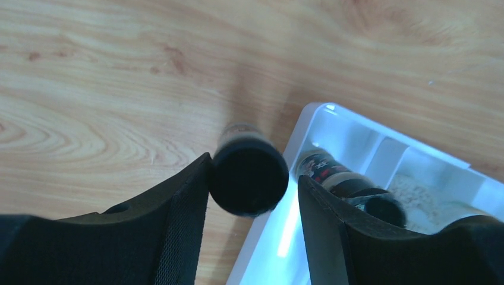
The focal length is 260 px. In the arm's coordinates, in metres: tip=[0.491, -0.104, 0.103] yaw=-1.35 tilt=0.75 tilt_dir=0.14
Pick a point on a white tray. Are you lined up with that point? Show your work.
White tray: pixel (375, 151)
Going straight down, the gripper lands at: (255, 176)
Error right in the image ~ 0.117 m
Error up in the image ~ 0.005 m
Image right, in the arm's axes = (cos(yaw), sin(yaw)) = (cos(-1.35), sin(-1.35)) = (0.219, -0.976)
Image up, in the arm's axes = (-sin(yaw), cos(yaw)) = (0.976, 0.219)
Move = error right * image right + error up * image up = 0.117 * (0.219, -0.976) + 0.005 * (0.976, 0.219) = (0.031, -0.113) m
New position = tip + move = (0.491, -0.104) + (0.031, -0.113) = (0.522, -0.217) m
Length of the move = sqrt(0.031**2 + (-0.113)**2) = 0.117 m
Lined up (within 0.02 m)? 0.117 >= 0.02, so no
